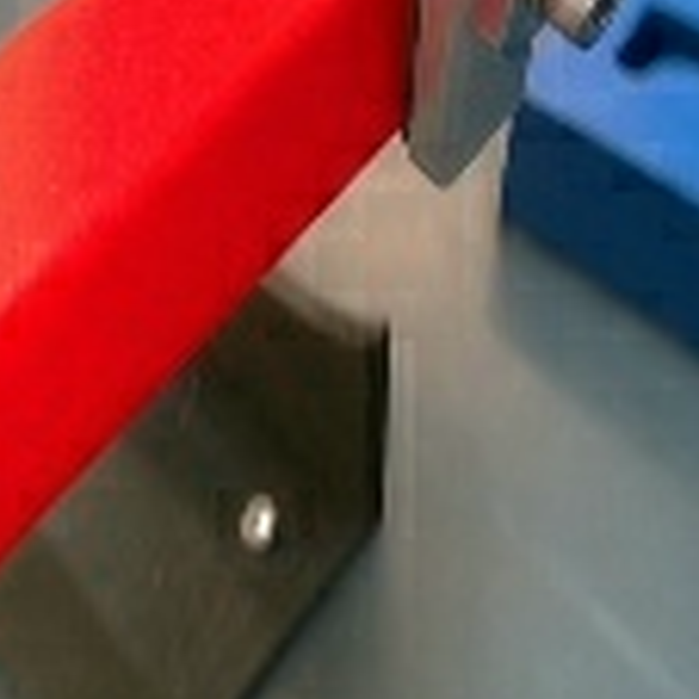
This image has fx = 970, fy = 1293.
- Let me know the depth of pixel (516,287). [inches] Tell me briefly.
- The z-distance from the camera to pixel (516,287) is 13.5 inches.
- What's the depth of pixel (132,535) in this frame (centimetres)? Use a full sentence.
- From the viewpoint of this photo, pixel (132,535) is 29.4 centimetres away.
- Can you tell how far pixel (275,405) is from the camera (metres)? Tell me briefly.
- The range from the camera to pixel (275,405) is 0.302 metres.
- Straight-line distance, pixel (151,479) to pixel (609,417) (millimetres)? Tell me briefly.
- distance from pixel (151,479) to pixel (609,417) is roughly 147 millimetres
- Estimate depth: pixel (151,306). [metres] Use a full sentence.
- Relative to the camera, pixel (151,306) sits at a depth of 0.118 metres.
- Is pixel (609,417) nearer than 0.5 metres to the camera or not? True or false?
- true
